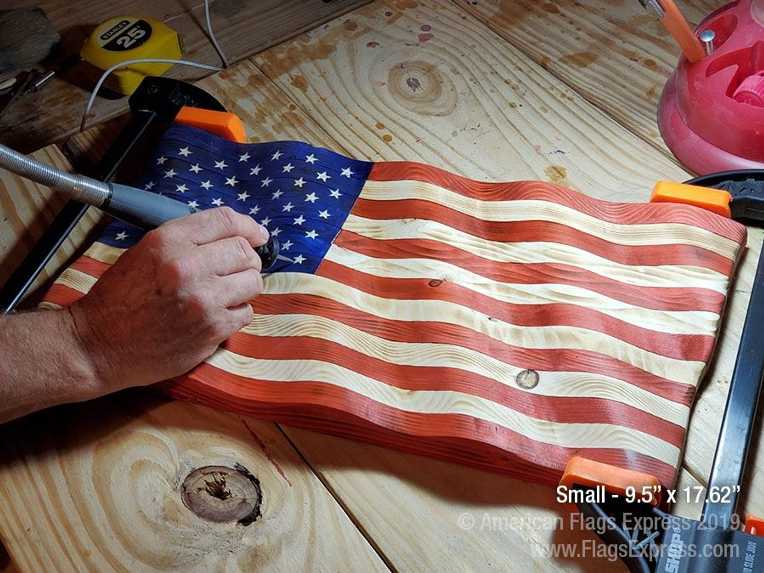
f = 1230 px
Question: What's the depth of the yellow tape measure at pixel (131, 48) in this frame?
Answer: 101.5 centimetres

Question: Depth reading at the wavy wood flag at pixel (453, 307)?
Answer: 77.3 centimetres

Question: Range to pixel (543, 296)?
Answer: 78.1 centimetres

